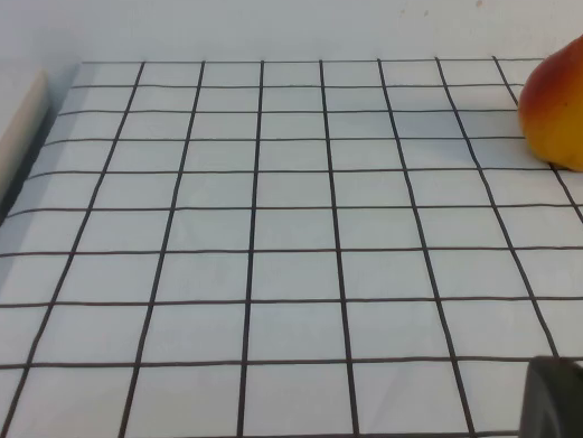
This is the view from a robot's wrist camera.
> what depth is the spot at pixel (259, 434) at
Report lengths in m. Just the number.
0.294
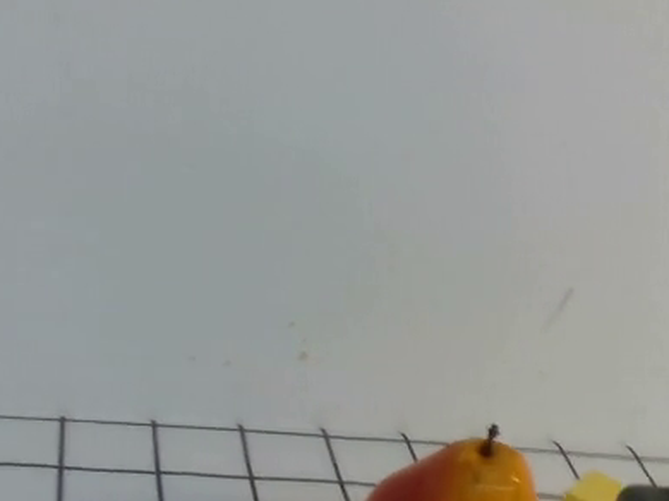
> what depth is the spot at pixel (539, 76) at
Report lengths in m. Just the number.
0.573
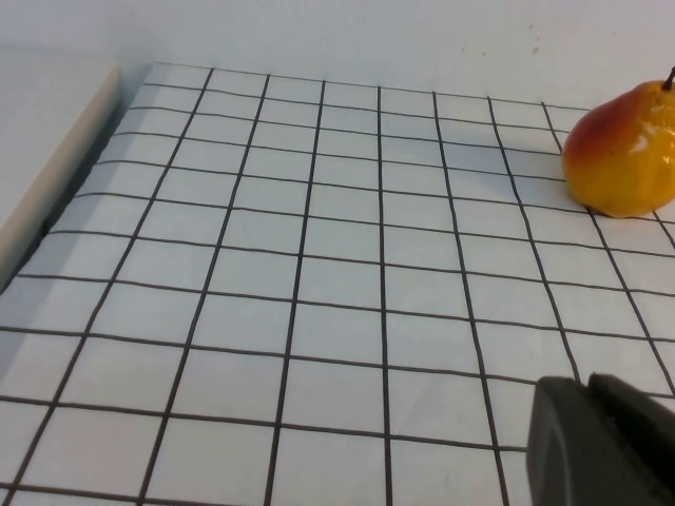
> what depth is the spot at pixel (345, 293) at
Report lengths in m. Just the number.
0.370
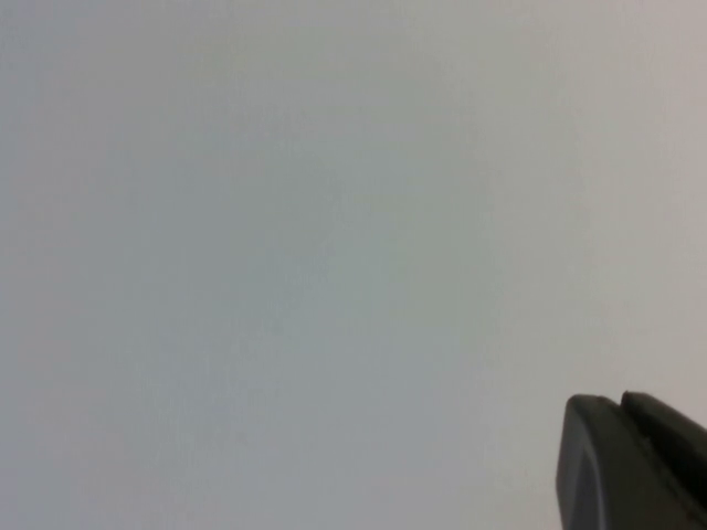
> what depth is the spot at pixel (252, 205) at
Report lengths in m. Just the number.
0.479
